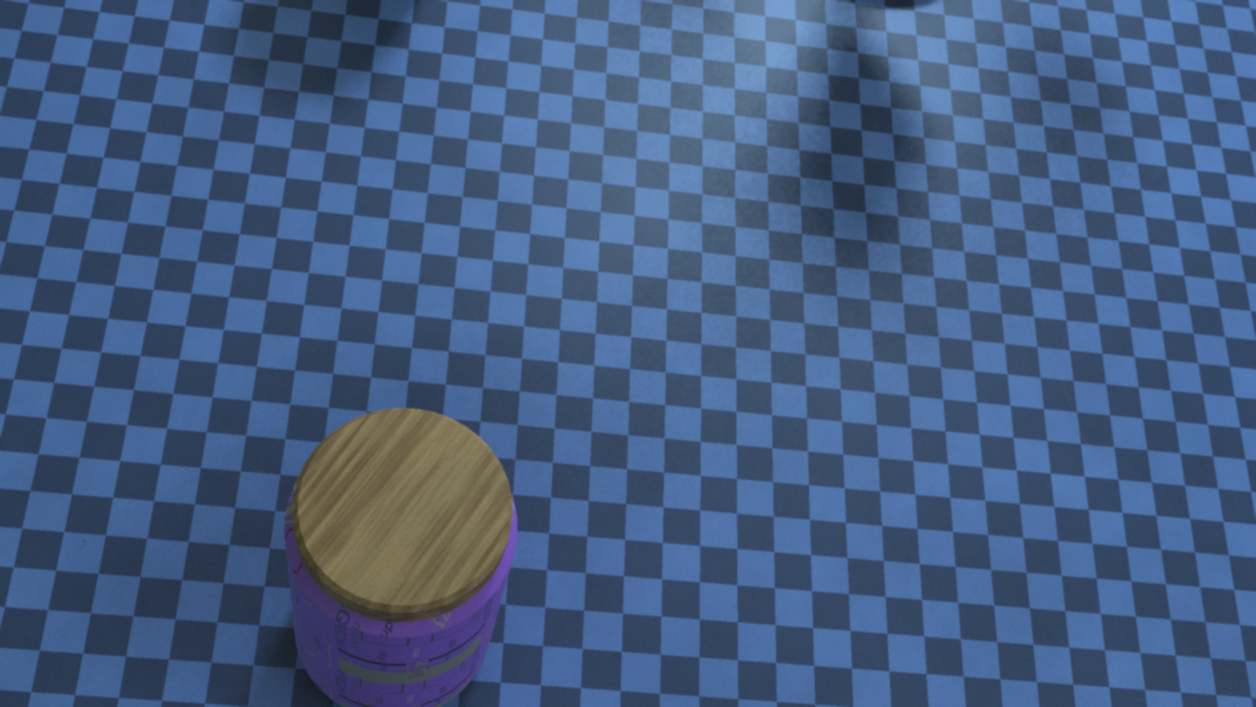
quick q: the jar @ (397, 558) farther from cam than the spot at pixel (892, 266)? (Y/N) N.
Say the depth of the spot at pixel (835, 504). 73.5 centimetres.
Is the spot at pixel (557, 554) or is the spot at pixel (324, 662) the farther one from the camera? The spot at pixel (557, 554).
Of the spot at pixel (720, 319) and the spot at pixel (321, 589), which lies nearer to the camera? The spot at pixel (321, 589).
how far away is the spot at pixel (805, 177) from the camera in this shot 81.8 centimetres.
